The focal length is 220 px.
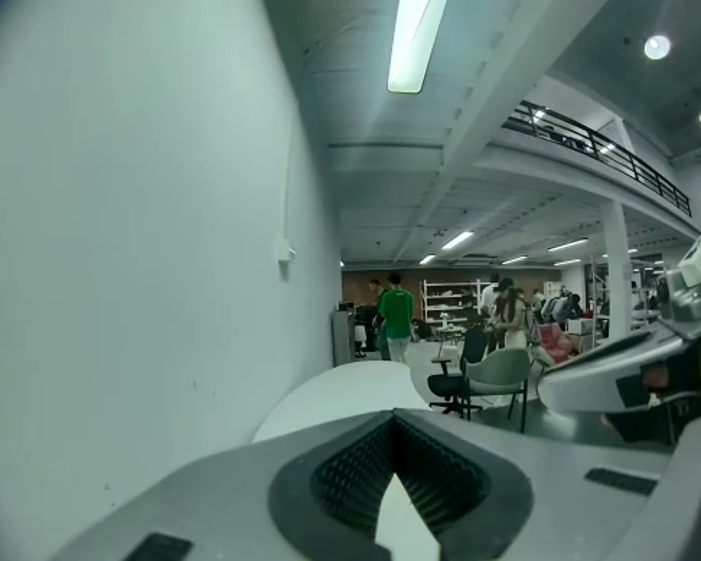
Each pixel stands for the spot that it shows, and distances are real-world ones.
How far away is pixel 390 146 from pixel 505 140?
1148 mm

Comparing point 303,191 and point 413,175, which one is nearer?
point 303,191

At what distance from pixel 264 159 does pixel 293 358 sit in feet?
2.666

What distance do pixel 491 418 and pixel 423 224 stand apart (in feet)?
10.140

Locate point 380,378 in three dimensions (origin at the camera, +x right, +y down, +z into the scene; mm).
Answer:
(130, 462, 955)

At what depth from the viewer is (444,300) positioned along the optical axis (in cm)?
449.9

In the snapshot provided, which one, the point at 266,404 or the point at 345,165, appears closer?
the point at 266,404

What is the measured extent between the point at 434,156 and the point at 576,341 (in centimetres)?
372.3

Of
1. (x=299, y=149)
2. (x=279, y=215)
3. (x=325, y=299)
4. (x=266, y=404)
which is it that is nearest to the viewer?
(x=266, y=404)

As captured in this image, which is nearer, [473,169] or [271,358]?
[271,358]

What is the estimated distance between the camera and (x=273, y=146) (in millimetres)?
799

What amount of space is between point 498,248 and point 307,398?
505.6cm

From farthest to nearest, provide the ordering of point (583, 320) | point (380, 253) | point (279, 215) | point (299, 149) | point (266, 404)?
point (380, 253)
point (583, 320)
point (299, 149)
point (279, 215)
point (266, 404)

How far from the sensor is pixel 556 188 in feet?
5.902

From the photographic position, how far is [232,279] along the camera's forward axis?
1.862 feet

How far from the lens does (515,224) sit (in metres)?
3.524

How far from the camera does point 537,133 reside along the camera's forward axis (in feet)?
6.312

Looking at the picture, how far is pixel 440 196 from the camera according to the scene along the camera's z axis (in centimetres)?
254.0

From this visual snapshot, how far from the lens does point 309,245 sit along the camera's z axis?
1.363 metres

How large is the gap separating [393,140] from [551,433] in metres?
2.919

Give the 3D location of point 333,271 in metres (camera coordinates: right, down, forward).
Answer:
(-0.170, -0.089, 2.250)

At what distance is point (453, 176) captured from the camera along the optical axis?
1988 mm

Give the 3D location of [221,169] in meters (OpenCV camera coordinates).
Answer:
(-0.331, -0.282, 0.506)
